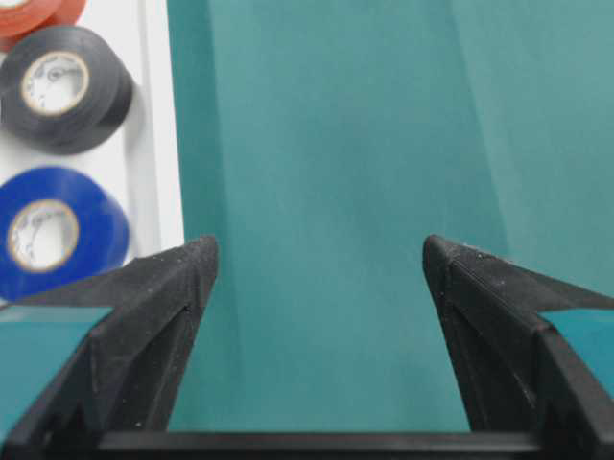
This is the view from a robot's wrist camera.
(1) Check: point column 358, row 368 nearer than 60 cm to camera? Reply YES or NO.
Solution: YES
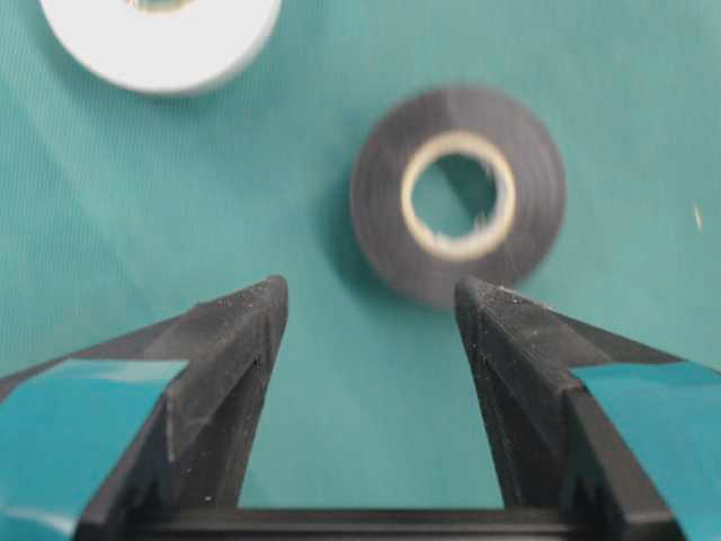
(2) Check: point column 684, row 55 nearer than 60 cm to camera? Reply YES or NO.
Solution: YES
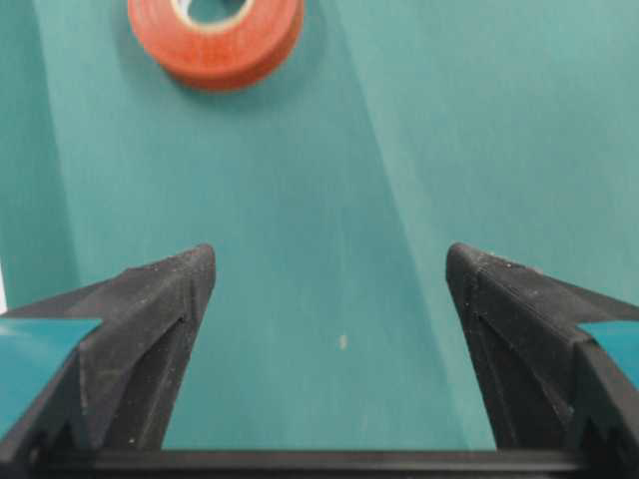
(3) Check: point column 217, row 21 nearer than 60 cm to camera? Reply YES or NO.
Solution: YES
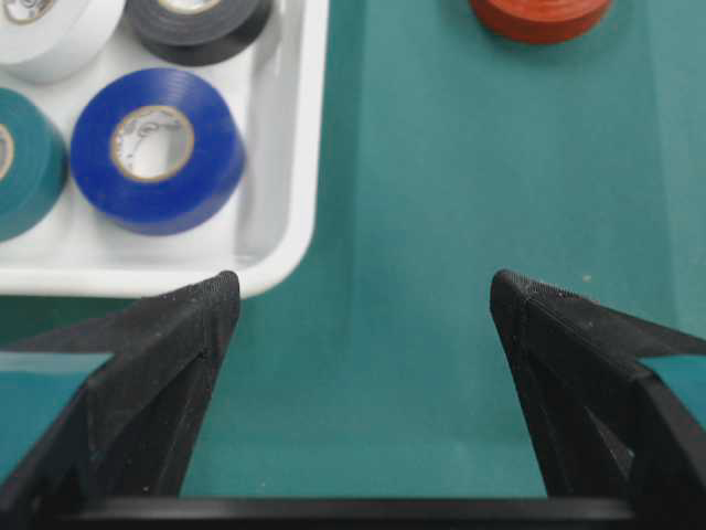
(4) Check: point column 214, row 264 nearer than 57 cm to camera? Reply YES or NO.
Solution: YES
